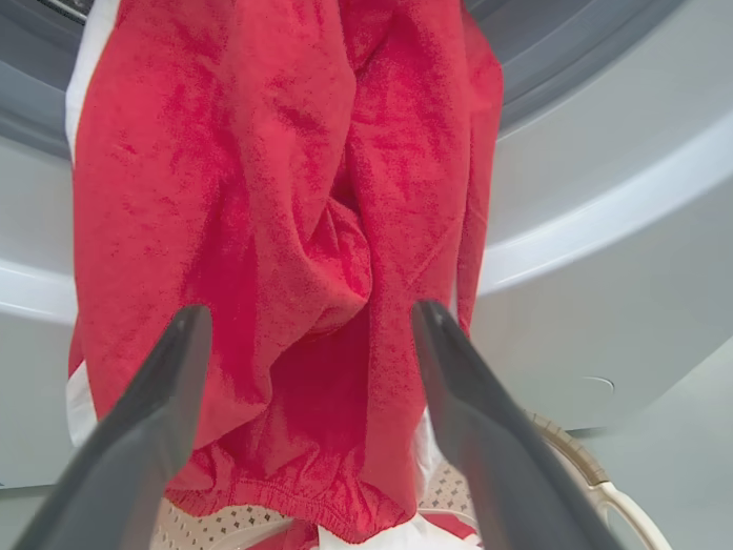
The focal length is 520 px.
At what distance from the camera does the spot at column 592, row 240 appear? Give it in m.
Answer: 0.249 metres
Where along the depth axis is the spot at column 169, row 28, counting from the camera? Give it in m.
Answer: 0.151 metres
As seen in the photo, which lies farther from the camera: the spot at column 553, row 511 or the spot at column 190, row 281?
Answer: the spot at column 190, row 281
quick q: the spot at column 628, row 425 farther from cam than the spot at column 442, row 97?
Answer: yep
